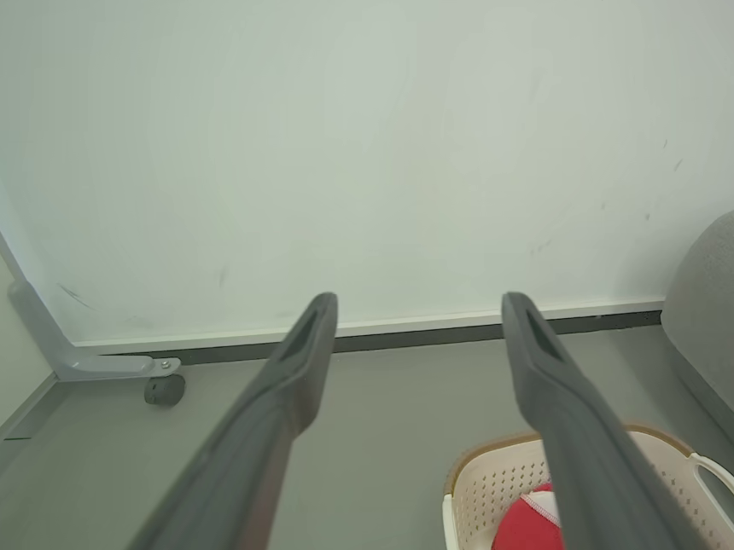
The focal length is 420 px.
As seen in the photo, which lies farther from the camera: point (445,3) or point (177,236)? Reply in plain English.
Probably point (177,236).
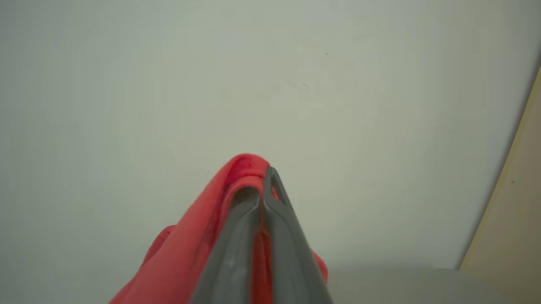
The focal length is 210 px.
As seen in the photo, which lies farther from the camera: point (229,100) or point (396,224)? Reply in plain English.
Probably point (396,224).
